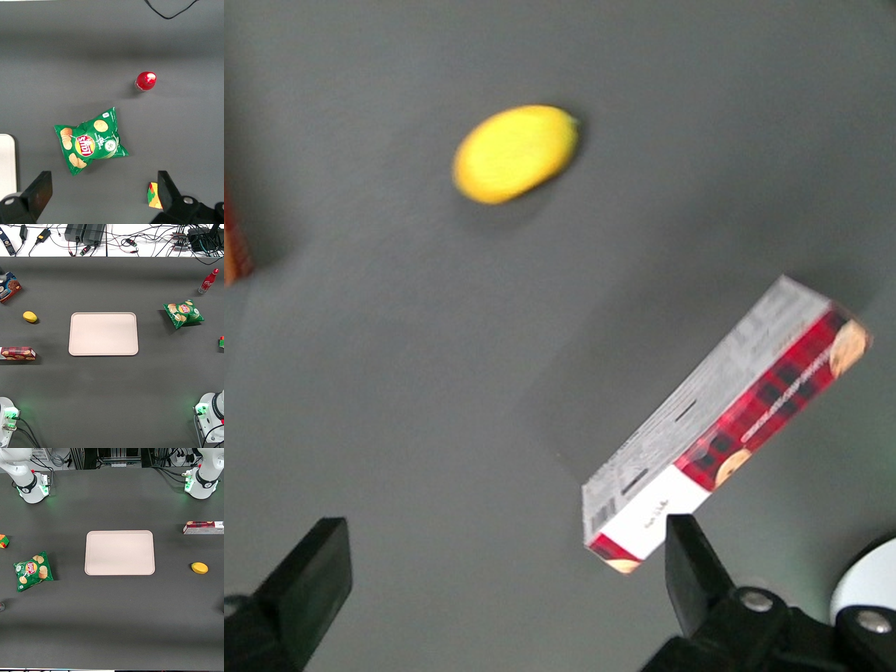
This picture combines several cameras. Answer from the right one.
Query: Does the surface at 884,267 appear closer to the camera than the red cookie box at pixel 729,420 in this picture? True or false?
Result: False.
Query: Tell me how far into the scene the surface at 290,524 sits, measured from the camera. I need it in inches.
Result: 19 inches.
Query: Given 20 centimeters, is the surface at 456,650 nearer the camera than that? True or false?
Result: False.
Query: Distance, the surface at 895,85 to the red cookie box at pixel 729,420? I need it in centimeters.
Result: 26 centimeters.
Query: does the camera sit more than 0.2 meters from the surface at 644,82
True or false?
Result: True.
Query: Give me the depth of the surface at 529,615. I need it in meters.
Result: 0.52 meters.
